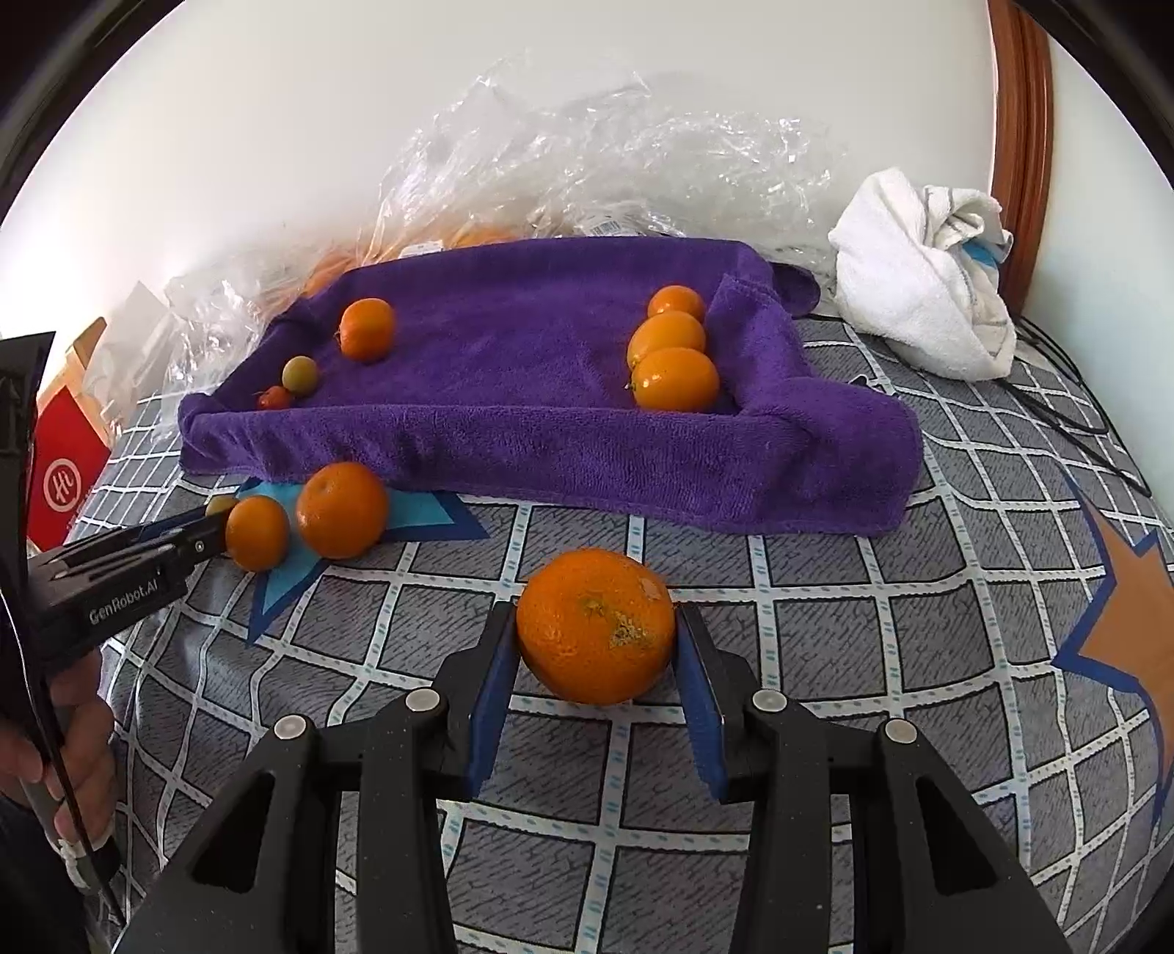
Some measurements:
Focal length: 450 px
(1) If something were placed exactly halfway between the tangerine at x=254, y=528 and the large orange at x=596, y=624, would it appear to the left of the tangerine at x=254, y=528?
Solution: no
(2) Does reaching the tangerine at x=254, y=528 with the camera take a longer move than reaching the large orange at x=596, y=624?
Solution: yes
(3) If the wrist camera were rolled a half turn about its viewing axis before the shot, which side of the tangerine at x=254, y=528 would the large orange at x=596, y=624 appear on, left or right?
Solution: left
